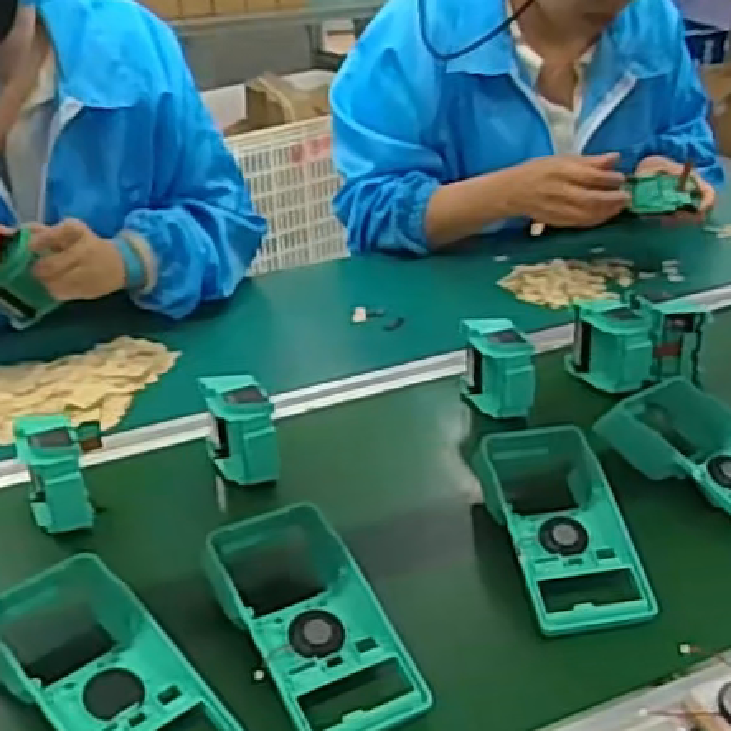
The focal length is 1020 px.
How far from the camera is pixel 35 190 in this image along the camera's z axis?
3.446ft

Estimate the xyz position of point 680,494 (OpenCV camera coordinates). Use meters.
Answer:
(0.249, 0.102, 0.789)

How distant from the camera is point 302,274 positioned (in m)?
1.263

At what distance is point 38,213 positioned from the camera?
103.4 cm

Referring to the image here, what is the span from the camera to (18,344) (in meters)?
1.089

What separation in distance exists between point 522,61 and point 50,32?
1.797ft

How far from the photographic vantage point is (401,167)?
124.2 cm

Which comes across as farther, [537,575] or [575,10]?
[575,10]

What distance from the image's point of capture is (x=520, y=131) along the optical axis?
1.246 metres

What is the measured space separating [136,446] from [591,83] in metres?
0.763

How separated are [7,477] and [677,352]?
605 mm

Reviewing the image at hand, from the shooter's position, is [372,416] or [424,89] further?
[424,89]

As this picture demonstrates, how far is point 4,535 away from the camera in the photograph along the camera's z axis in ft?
2.533

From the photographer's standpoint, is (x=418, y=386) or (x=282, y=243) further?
(x=282, y=243)

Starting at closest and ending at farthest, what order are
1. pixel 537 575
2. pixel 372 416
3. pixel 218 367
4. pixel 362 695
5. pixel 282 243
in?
pixel 362 695, pixel 537 575, pixel 372 416, pixel 218 367, pixel 282 243

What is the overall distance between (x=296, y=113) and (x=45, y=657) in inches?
91.20

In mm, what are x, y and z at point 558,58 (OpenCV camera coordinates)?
(242, -383, 1269)

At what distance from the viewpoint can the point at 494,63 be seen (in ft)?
3.988

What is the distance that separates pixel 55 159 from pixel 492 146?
52.2cm

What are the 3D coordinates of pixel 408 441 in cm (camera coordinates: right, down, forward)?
(3.8, 6.6, 88.3)

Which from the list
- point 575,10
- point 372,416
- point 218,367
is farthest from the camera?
point 575,10

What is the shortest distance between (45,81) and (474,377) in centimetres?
53.0

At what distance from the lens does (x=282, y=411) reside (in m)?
0.932
